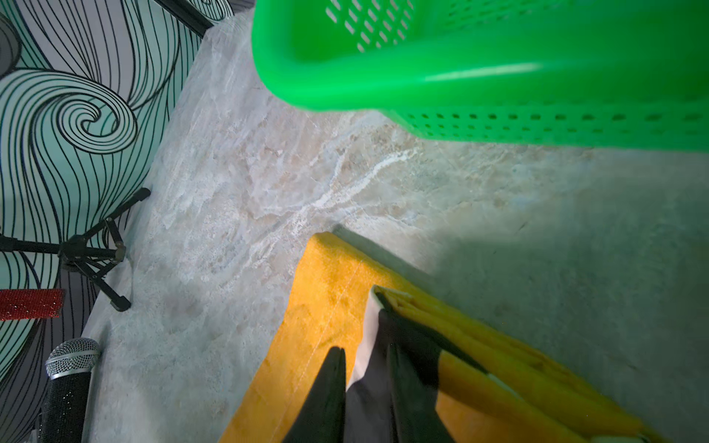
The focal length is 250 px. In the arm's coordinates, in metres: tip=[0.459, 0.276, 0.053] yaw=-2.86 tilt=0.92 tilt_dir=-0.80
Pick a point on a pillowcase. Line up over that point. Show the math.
Pillowcase: pixel (325, 307)
Spot straight below the gripper: (376, 355)
Gap right in the picture ≈ -0.051 m
Gap up in the picture ≈ 0.018 m
Picture right, in the arm's axes = (cos(yaw), sin(yaw)) = (cos(-2.86), sin(-2.86)) = (-0.961, -0.278)
Picture up, in the arm's axes = (-sin(yaw), cos(yaw)) = (0.278, -0.961)
Move = gap right × picture right + gap up × picture up = -0.051 × (-0.961, -0.278) + 0.018 × (0.278, -0.961) = (0.054, -0.003) m
New position = tip + move = (0.459, 0.276) + (0.054, -0.003) = (0.513, 0.273) m
Distance to move = √(0.054² + (-0.003)²) = 0.054 m
Lined up already (within 0.02 m)? 0.054 ≥ 0.02, so no
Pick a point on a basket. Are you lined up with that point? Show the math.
Basket: pixel (460, 76)
Spot straight below the gripper: (376, 355)
Gap right in the picture ≈ 0.051 m
Gap up in the picture ≈ 0.069 m
Picture right, in the arm's axes = (cos(yaw), sin(yaw)) = (cos(-2.86), sin(-2.86)) = (-0.961, -0.278)
Picture up, in the arm's axes = (-sin(yaw), cos(yaw)) = (0.278, -0.961)
Move = gap right × picture right + gap up × picture up = 0.051 × (-0.961, -0.278) + 0.069 × (0.278, -0.961) = (-0.030, -0.080) m
New position = tip + move = (0.459, 0.276) + (-0.030, -0.080) = (0.429, 0.196) m
Distance to move = √((-0.030)² + (-0.080)²) = 0.085 m
Lined up (within 0.02 m)? 0.085 ≥ 0.02, so no
